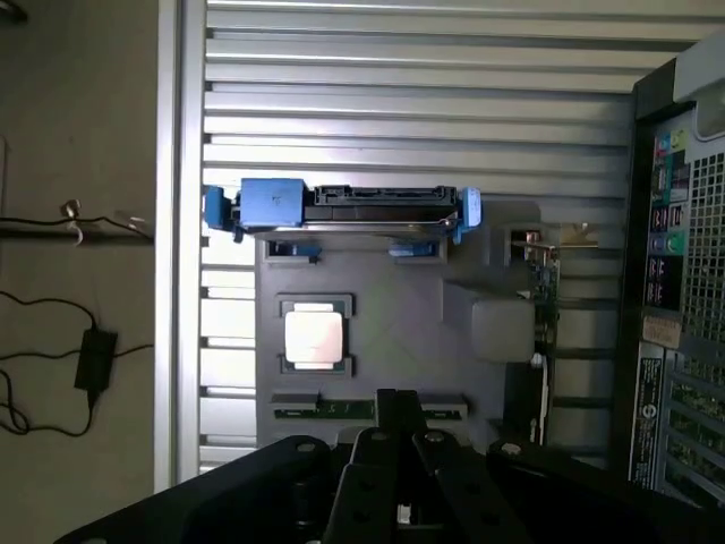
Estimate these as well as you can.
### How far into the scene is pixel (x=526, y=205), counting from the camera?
~0.340 m

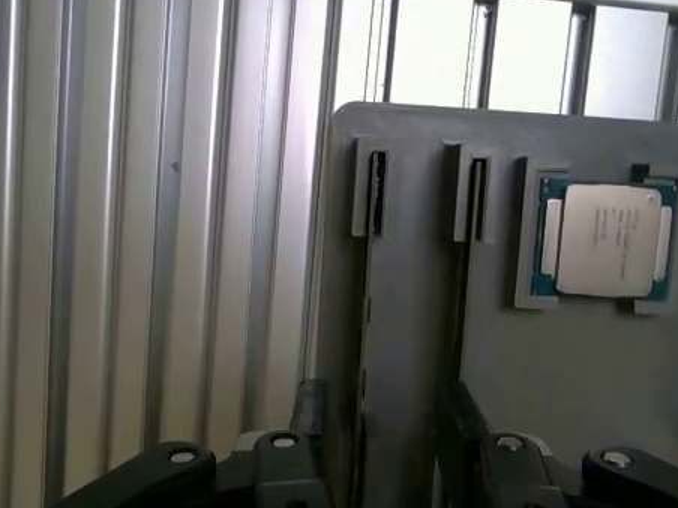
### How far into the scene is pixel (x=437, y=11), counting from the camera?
~0.229 m

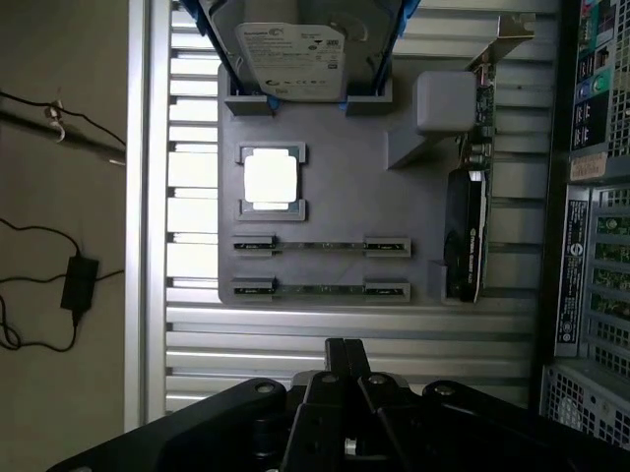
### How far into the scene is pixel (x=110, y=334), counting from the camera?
~1.225 m

